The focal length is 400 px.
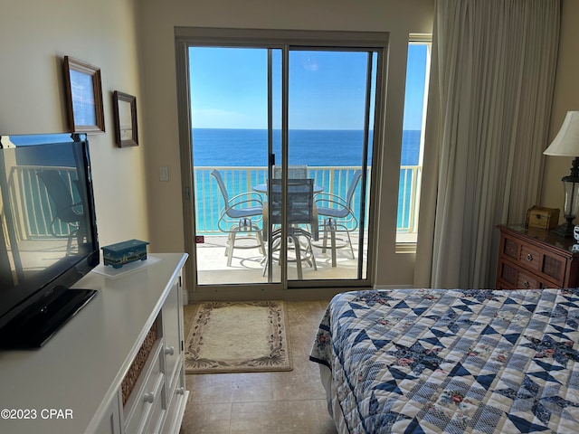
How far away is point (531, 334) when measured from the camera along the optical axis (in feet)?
5.26

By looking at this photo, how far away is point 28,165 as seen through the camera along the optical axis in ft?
3.79

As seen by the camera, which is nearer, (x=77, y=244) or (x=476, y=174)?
(x=77, y=244)

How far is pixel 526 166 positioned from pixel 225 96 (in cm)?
247

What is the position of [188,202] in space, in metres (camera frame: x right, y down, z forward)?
(-0.84, -0.12, 3.34)

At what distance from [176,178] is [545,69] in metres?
2.99

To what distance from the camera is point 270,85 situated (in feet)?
10.7

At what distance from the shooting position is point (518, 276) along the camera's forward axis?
2826mm

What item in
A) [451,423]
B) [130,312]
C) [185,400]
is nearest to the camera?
[451,423]

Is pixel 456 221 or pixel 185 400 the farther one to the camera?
pixel 456 221

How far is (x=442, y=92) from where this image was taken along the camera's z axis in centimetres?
312

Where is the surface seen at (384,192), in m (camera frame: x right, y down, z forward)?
(0.80, -0.21, 3.42)

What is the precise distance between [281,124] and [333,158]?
530 millimetres

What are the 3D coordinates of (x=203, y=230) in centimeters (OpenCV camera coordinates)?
(-77, 12, 358)

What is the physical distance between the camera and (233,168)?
11.3ft

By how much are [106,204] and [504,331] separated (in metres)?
2.07

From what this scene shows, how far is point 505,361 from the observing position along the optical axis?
142 cm

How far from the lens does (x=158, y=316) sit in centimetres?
159

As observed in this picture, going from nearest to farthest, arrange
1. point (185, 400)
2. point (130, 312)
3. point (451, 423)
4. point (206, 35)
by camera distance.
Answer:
point (451, 423), point (130, 312), point (185, 400), point (206, 35)

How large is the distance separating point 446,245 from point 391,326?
73.2 inches

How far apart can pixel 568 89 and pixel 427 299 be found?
2.17 m

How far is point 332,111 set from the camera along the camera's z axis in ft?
11.1

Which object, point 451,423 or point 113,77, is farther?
point 113,77
